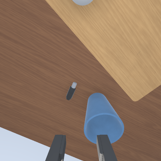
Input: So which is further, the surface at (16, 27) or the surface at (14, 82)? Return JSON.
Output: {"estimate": "surface at (14, 82)"}
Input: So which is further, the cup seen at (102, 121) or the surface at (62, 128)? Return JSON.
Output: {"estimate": "surface at (62, 128)"}
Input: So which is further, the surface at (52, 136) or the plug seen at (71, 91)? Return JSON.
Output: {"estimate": "surface at (52, 136)"}
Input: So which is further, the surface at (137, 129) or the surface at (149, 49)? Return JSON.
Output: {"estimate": "surface at (137, 129)"}
